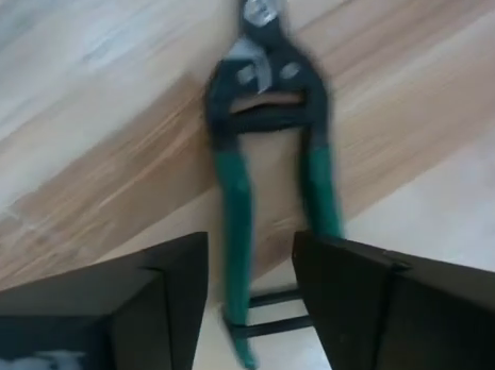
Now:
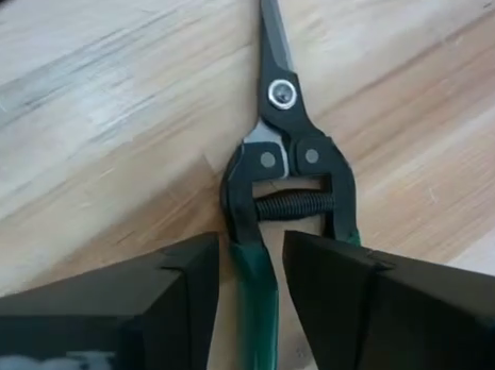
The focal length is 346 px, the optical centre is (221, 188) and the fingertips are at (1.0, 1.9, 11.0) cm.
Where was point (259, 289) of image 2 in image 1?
[240, 202]
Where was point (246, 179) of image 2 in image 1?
[225, 95]
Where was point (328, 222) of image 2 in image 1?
[306, 134]
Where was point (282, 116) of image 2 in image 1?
[260, 32]
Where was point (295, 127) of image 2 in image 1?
[273, 42]
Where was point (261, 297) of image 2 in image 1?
[241, 209]
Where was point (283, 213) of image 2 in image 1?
[263, 126]
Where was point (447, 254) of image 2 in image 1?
[427, 163]
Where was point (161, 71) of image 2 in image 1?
out of view
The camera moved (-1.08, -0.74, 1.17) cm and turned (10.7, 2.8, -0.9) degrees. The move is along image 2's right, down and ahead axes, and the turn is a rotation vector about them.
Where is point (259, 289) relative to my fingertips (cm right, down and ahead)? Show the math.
In image 1: (240, 202)
Lens distortion: small
Corrected for the turn = (240, 202) rotated by (-10.7, -2.8, 0.9) degrees = (223, 268)
Parallax in x = 223 − 259 = -36 px
Pixels from centre = 223 − 221 = 2 px
Depth = (focal length × move right − pixels from centre × move ahead) ÷ parallax = (346 × (-1.08) − 2 × 1.17) ÷ (-36) = (-373.68 − 2.34) ÷ (-36) = -376.02 ÷ (-36) = 10.4 cm
Right of the camera = (x − centre x) × depth ÷ focal length = (259 − 221) × 10.4 ÷ 346 = 1.1 cm
Down from the camera = (y − centre y) × depth ÷ focal length = (289 − 188) × 10.4 ÷ 346 = 3.0 cm
From the fingertips = (right, down, depth) − fingertips = (1.1, 3.0, 10.4) − (1.0, 1.9, 11.0) = (0.1, 1.1, -0.6) cm
If I closed now, would that point be between the fingertips? yes
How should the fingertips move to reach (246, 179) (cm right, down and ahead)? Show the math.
In image 1: (225, 95)
Lens distortion: small
Corrected for the turn = (225, 95) rotated by (-10.7, -2.8, 0.9) degrees = (209, 162)
Parallax in x = 209 − 246 = -37 px
Pixels from centre = 209 − 221 = -12 px
Depth = (focal length × move right − pixels from centre × move ahead) ÷ parallax = (346 × (-1.08) − (-12) × 1.17) ÷ (-37) = (-373.68 − (-14.04)) ÷ (-37) = -359.64 ÷ (-37) = 9.7 cm
Right of the camera = (x − centre x) × depth ÷ focal length = (246 − 221) × 9.7 ÷ 346 = 0.7 cm
Down from the camera = (y − centre y) × depth ÷ focal length = (179 − 188) × 9.7 ÷ 346 = -0.3 cm
From the fingertips = (right, down, depth) − fingertips = (0.7, -0.3, 9.7) − (1.0, 1.9, 11.0) = (-0.3, -2.2, -1.3) cm
If I closed now, would that point be between the fingertips? no
